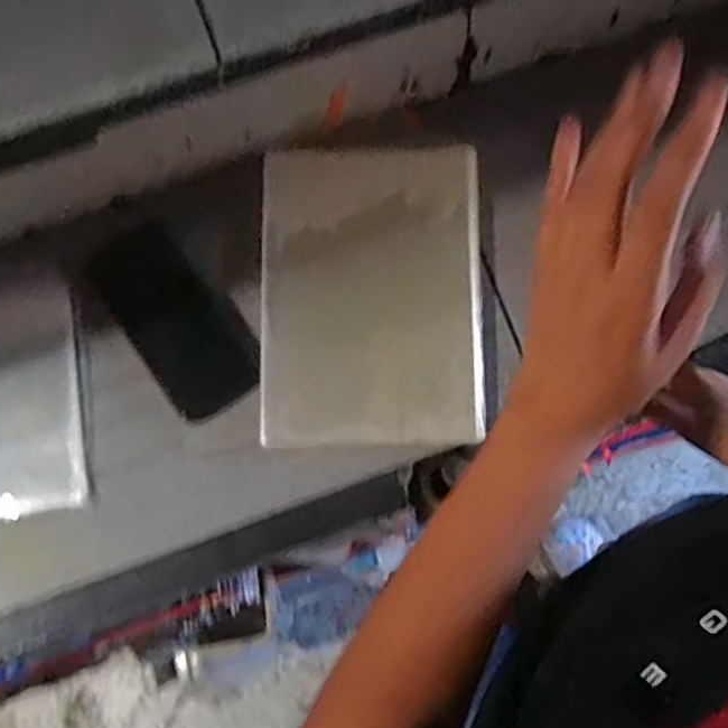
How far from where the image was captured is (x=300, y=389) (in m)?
0.583

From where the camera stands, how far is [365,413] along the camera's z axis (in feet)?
1.898

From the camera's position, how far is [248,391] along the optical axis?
0.580m

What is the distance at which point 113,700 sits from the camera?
127.7 cm

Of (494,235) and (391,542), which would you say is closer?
(494,235)

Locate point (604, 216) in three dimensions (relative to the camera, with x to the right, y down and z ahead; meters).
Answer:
(0.102, -0.062, 0.283)

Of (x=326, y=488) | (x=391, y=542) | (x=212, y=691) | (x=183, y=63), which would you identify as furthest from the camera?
(x=212, y=691)

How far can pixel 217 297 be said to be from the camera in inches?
23.63

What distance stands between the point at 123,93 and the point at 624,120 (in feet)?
0.754

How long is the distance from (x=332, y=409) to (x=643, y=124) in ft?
1.199

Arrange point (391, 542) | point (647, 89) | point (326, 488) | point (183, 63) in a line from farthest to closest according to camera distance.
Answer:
point (391, 542), point (326, 488), point (183, 63), point (647, 89)

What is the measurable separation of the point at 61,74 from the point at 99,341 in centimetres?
30.1

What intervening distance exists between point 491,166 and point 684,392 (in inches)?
10.66

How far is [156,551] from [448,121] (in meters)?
0.448

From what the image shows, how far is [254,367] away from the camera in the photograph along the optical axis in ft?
1.920

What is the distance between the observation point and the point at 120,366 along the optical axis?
60.9 cm

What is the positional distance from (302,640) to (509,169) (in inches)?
38.85

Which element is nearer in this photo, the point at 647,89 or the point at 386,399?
the point at 647,89

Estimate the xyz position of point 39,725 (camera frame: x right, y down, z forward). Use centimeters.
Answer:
(-59.9, 67.7, 128.8)

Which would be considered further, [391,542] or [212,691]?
[212,691]

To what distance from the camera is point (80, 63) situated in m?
0.349

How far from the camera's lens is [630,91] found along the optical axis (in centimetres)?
27.4

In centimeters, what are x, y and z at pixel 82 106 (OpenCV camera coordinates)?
(-13.0, -11.9, 34.4)
